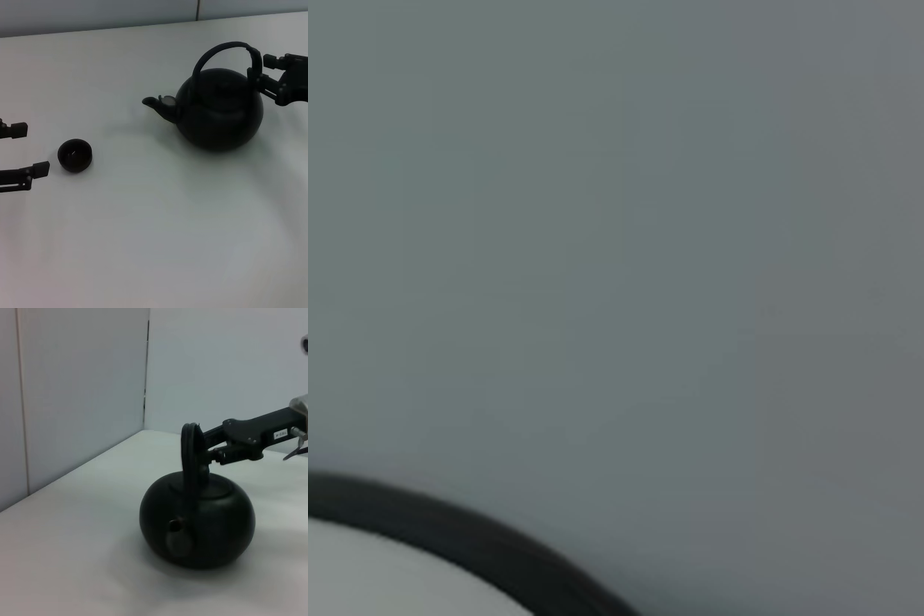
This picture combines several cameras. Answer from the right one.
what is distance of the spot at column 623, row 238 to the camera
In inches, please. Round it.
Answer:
about 19 inches
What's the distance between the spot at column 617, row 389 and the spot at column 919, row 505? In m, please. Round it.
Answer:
about 0.08 meters
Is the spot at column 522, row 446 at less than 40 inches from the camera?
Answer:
yes
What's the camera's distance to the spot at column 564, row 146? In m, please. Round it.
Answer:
about 0.47 meters
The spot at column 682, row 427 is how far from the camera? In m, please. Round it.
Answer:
about 0.48 meters
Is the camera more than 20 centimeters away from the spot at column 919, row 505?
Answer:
yes
